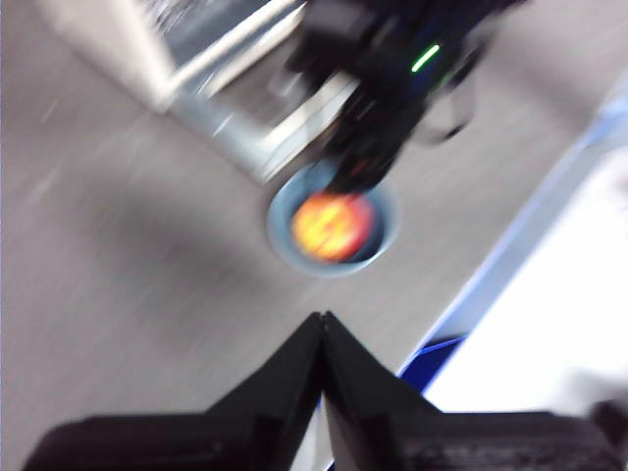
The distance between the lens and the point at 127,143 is 532 mm.
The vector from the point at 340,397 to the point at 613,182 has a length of 569 mm.
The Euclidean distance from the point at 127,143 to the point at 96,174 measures 51 mm.
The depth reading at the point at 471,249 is 490 mm.
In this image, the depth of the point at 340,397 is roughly 90 mm.
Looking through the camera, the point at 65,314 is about 447 mm away.
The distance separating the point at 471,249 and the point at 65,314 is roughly 427 mm.
